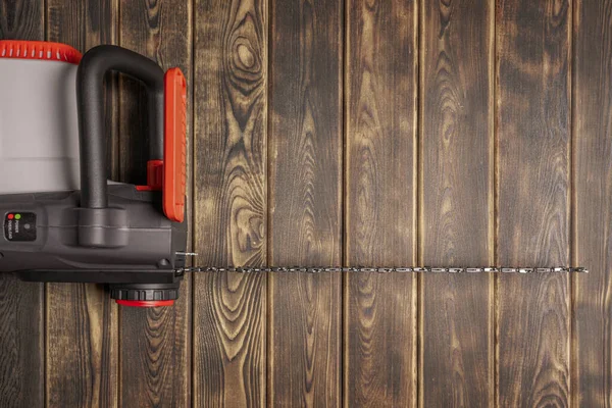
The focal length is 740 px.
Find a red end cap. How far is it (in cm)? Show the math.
Pixel: (145, 303)
Edges: (115, 301), (173, 303)
Apparent span = √((173 − 115)² + (303 − 301)²) = 58 px
True span ≈ 5.4 cm
Distance from the camera = focal length × true span ÷ apparent span = 740 × 5.4 ÷ 58 = 68.9 cm
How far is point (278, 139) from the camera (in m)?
0.736
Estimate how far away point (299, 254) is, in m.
0.733
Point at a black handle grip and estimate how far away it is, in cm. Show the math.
Pixel: (95, 114)
Edges: (89, 206), (125, 49)
Apparent span = √((125 − 89)² + (206 − 49)²) = 161 px
True span ≈ 14.0 cm
Distance from the camera = focal length × true span ÷ apparent span = 740 × 14.0 ÷ 161 = 64.3 cm
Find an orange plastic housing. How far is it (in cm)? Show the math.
Pixel: (175, 146)
Edges: (173, 219), (175, 68)
Apparent span = √((175 − 173)² + (219 − 68)²) = 151 px
True span ≈ 13.3 cm
Distance from the camera = focal length × true span ÷ apparent span = 740 × 13.3 ÷ 151 = 65.2 cm
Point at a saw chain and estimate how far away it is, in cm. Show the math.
Pixel: (375, 269)
Edges: (180, 269), (587, 272)
Apparent span = √((587 − 180)² + (272 − 269)²) = 407 px
True span ≈ 39.6 cm
Distance from the camera = focal length × true span ÷ apparent span = 740 × 39.6 ÷ 407 = 72.0 cm
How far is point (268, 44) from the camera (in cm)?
74.0
